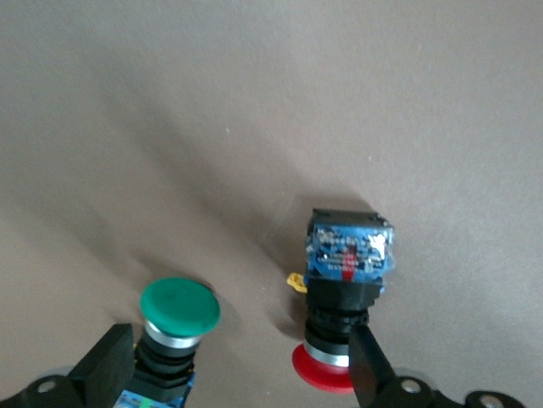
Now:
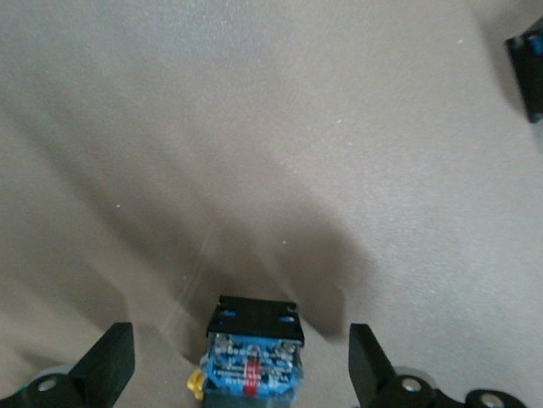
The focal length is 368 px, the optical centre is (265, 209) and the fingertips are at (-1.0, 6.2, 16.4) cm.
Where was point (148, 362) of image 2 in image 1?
[247, 271]
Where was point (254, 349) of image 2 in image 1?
[353, 239]
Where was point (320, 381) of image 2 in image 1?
[403, 281]
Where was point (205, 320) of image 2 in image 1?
[299, 231]
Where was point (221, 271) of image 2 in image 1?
[311, 190]
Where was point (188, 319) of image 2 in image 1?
[284, 233]
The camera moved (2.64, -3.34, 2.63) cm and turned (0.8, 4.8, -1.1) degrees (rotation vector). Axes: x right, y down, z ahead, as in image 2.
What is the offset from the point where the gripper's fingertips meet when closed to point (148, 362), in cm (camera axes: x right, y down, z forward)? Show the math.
In image 1: (247, 271)
Lens distortion: small
With the camera's turn undone = (247, 271) rotated by (-0.8, -4.8, 1.1) degrees = (215, 276)
Parallax in y = 276 - 362 = -86 px
Pixels from centre = 276 - 209 = 67 px
Depth = (focal length * move down - pixels from centre * move ahead) / parallax = (368 * (-3.34) - 67 * 2.63) / (-86) = (-1229.12 - 176.21) / (-86) = -1405.33 / (-86) = 16.3 cm
Right of the camera = (x - centre x) * depth / focal length = (148 - 265) * 16.3 / 368 = -5.2 cm
Down from the camera = (y - centre y) * depth / focal length = (362 - 209) * 16.3 / 368 = 6.8 cm
From the fingertips = (right, down, depth) - fingertips = (-5.2, 6.8, 16.3) - (-1.0, 6.2, 16.4) = (-4.2, 0.6, -0.1) cm
Would closing now pinch that exact spot? maybe
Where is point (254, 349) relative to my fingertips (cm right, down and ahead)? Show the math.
In image 1: (353, 239)
Lens distortion: small
With the camera's turn undone = (353, 239) rotated by (-0.8, -4.8, 1.1) degrees = (320, 245)
Parallax in y = 245 - 349 = -104 px
Pixels from centre = 245 - 209 = 36 px
Depth = (focal length * move down - pixels from centre * move ahead) / parallax = (368 * (-3.34) - 36 * 2.63) / (-104) = (-1229.12 - 94.68) / (-104) = -1323.8 / (-104) = 12.7 cm
Right of the camera = (x - centre x) * depth / focal length = (254 - 265) * 12.7 / 368 = -0.4 cm
Down from the camera = (y - centre y) * depth / focal length = (349 - 209) * 12.7 / 368 = 4.8 cm
From the fingertips = (right, down, depth) - fingertips = (-0.4, 4.8, 12.7) - (-1.0, 6.2, 16.4) = (0.6, -1.4, -3.7) cm
Would closing now pinch that exact spot? maybe
